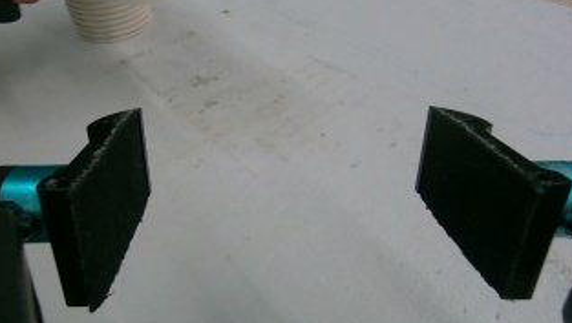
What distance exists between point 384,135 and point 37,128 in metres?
0.234

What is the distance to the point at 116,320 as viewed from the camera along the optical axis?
17.3 centimetres

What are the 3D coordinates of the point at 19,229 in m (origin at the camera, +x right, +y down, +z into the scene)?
(-0.046, 0.012, 0.064)

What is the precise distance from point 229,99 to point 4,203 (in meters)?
0.218

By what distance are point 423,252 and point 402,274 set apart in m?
0.017

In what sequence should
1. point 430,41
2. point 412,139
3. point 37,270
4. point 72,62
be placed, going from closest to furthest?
point 37,270, point 412,139, point 72,62, point 430,41

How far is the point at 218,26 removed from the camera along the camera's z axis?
362 millimetres

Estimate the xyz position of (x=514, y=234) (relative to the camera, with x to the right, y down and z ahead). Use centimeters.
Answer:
(4.4, 1.4, 8.1)

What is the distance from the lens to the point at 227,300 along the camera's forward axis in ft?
0.598

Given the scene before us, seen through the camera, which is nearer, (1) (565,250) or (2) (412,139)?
(1) (565,250)

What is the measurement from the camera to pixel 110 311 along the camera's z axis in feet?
0.577

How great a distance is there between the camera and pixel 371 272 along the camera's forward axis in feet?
0.642

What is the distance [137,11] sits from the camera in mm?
341

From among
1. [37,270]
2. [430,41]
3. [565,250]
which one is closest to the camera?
[37,270]

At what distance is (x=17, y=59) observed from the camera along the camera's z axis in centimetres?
31.8

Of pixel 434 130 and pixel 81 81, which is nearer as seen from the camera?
pixel 434 130

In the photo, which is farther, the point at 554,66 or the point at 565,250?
the point at 554,66

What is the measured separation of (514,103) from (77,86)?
12.64 inches

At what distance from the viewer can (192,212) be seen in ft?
0.708

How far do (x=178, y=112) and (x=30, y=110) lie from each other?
0.359 ft

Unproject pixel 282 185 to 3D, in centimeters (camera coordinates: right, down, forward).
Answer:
(-0.3, 1.4, 23.1)

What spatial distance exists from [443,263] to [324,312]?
0.065m

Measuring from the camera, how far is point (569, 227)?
8.1cm
